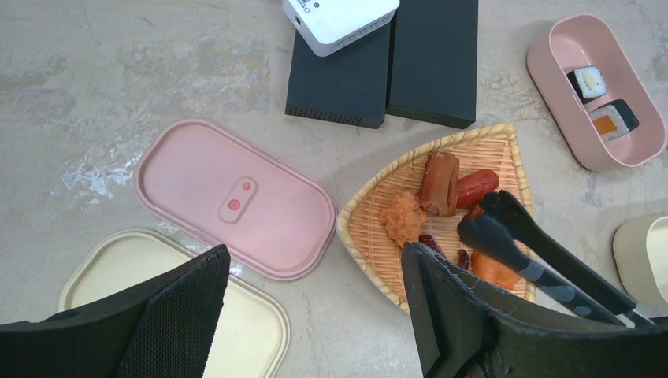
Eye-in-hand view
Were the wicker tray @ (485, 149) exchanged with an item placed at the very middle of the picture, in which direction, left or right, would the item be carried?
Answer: Right
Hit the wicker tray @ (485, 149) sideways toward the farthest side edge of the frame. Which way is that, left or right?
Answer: Left
